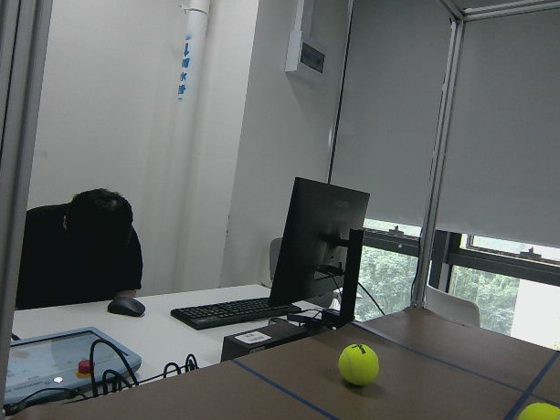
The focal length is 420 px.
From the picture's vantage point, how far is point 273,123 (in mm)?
2627

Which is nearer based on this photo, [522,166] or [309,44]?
[522,166]

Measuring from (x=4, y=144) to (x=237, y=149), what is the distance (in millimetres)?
1990

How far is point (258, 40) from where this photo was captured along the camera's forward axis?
2.465 metres

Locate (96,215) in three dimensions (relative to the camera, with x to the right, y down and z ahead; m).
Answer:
(-0.560, 0.015, 1.288)

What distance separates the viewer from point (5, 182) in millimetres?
443

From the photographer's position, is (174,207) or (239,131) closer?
(239,131)

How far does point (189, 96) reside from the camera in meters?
2.567

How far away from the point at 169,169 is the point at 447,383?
6.969 feet

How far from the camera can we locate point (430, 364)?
87.6cm

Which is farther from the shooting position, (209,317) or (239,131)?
(239,131)

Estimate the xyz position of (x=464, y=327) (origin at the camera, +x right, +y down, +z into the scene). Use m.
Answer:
(0.516, 0.329, 1.192)

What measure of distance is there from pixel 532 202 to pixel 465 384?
1.940 m

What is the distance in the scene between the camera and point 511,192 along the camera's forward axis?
8.008ft

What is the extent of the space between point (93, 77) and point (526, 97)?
2.447 meters

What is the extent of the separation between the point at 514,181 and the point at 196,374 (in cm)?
233.3

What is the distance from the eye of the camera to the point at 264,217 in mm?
2638

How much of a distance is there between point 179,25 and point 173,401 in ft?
8.543

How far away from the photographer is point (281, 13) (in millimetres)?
2593

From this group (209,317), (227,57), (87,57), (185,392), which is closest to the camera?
(185,392)

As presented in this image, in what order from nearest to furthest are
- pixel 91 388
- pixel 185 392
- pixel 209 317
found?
pixel 185 392 < pixel 91 388 < pixel 209 317

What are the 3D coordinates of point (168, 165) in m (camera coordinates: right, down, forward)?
(-0.687, -0.273, 2.606)

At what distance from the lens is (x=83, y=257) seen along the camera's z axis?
52.04 inches
